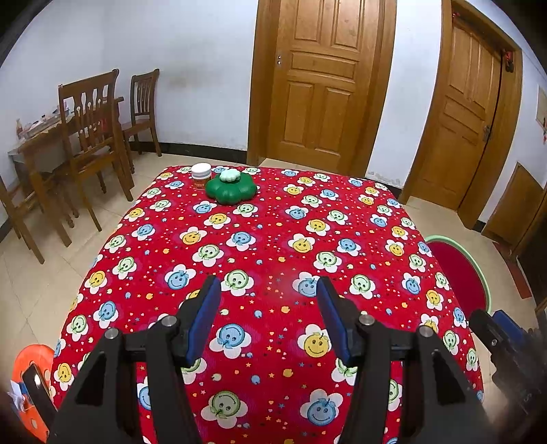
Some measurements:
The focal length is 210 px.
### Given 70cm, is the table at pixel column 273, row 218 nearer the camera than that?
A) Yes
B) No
A)

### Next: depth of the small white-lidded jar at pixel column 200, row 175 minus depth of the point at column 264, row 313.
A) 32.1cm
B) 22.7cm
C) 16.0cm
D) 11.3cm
C)

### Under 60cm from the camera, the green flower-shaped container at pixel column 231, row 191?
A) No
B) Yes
B)

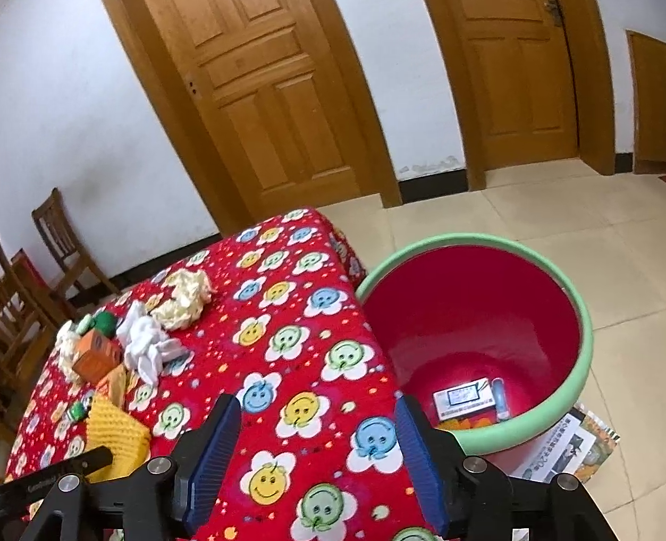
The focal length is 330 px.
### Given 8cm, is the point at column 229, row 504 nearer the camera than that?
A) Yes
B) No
B)

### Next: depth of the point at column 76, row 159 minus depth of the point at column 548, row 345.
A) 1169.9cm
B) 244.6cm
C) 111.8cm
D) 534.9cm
C)

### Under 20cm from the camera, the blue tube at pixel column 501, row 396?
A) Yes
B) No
B)

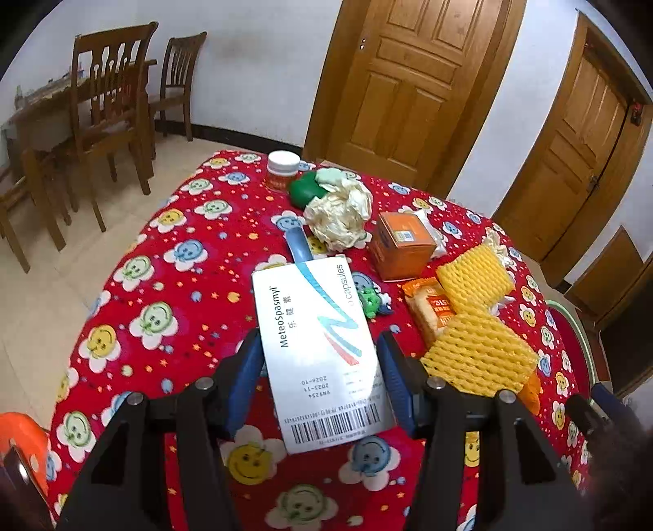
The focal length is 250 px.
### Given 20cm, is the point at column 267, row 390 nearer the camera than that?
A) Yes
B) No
A)

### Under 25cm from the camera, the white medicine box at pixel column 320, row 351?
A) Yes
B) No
A)

